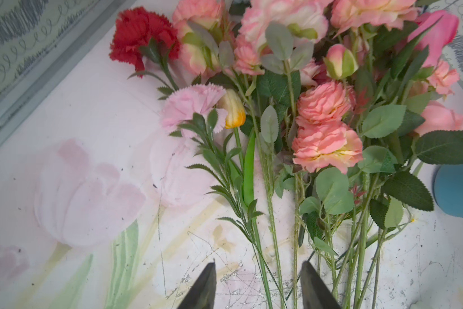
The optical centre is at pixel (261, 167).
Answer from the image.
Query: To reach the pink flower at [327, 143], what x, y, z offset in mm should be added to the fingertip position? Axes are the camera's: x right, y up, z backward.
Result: (68, 70, -91)
